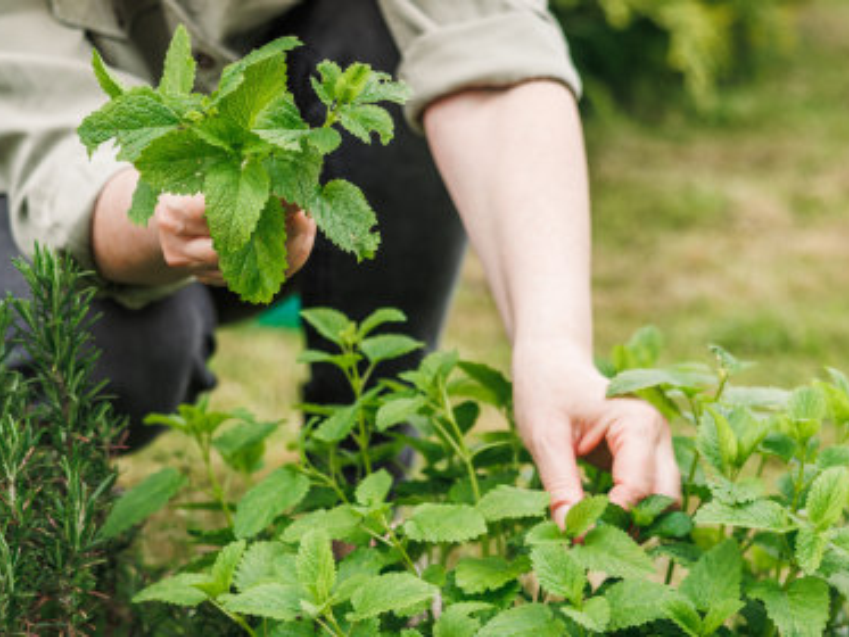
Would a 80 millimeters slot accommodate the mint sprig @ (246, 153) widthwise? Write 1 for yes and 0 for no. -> 0
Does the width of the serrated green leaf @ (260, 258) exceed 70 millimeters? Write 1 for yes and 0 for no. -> 0
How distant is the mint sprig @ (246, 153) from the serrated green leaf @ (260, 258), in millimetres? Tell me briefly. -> Going straight from the serrated green leaf @ (260, 258) to the mint sprig @ (246, 153) covers 63 millimeters.
